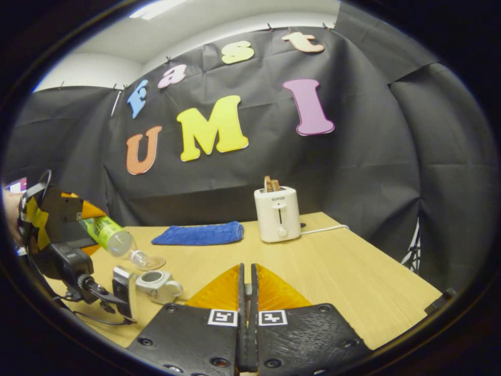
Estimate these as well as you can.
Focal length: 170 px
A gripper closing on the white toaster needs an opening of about 12.0cm.
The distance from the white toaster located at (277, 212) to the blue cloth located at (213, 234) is 26.8cm.
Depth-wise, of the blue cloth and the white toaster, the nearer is the white toaster.
